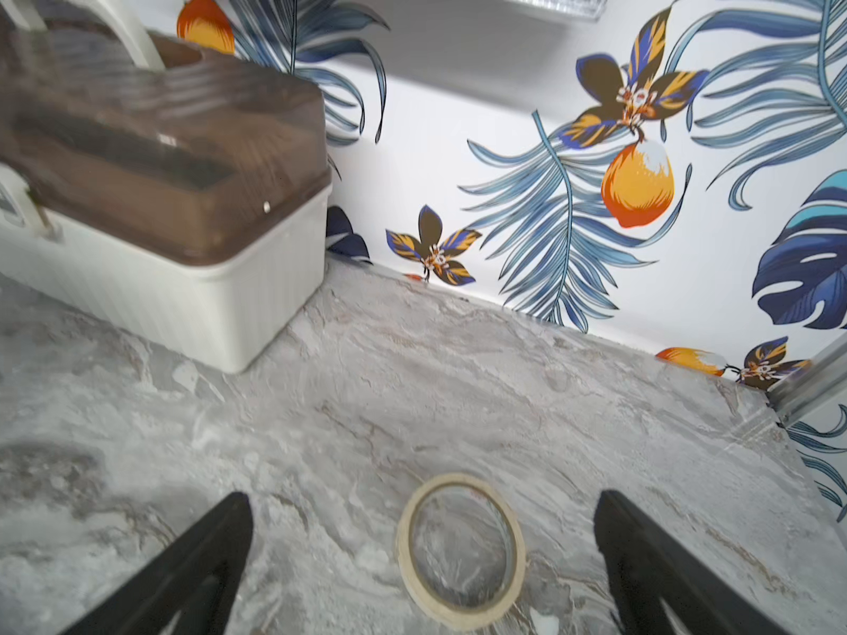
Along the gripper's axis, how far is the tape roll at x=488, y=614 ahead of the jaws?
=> 7.1 centimeters
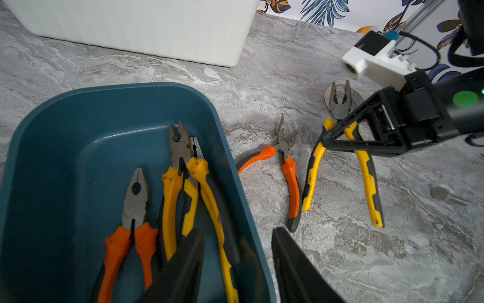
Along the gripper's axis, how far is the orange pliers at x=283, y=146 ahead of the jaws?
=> 16.7 centimeters
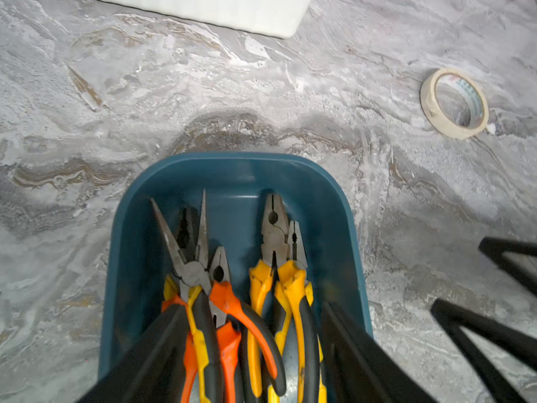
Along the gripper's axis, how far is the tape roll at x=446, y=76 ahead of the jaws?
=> 28.4 centimeters
